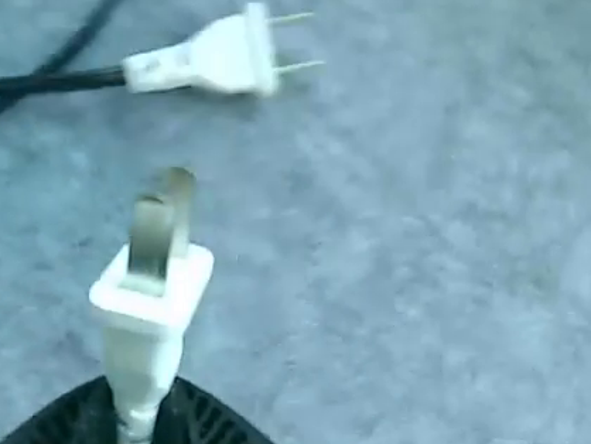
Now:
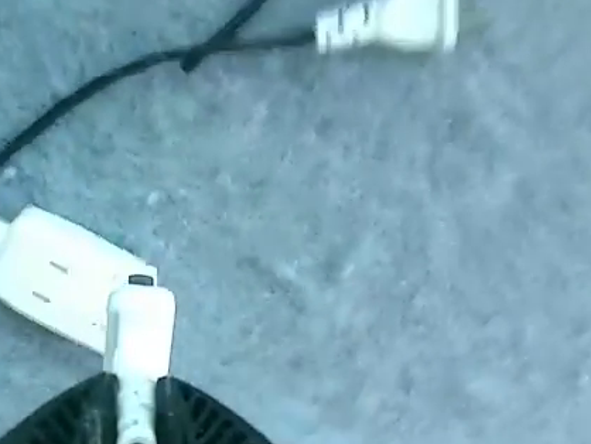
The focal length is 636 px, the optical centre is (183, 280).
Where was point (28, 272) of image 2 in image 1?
out of view
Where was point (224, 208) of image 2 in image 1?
[40, 271]
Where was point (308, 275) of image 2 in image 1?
hidden
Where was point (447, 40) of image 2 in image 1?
[270, 82]
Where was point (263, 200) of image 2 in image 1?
[88, 261]
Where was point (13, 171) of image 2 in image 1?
out of view
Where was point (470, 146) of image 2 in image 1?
[314, 204]
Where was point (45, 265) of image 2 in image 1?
out of view
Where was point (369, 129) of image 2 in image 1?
[204, 183]
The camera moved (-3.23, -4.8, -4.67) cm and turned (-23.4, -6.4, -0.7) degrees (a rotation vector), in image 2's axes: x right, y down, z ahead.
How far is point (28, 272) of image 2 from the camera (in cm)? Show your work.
Same point in image 1: out of view, so can't triangulate
Estimated depth ≈ 19.6 cm
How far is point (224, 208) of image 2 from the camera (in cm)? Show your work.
Same point in image 1: (40, 271)
Lens distortion: small
Without the rotation = (40, 271) rotated by (23.4, 6.4, 0.7) degrees = (106, -5)
Parallax in y = -5 - 208 = -213 px
Pixels from centre = -5 - 280 = -285 px
Depth = (focal length × move down - pixels from centre × move ahead) / parallax = (636 × (-4.8) - (-285) × (-4.67)) / (-213) = (-3052.8 - 1330.95) / (-213) = -4383.75 / (-213) = 20.6 cm
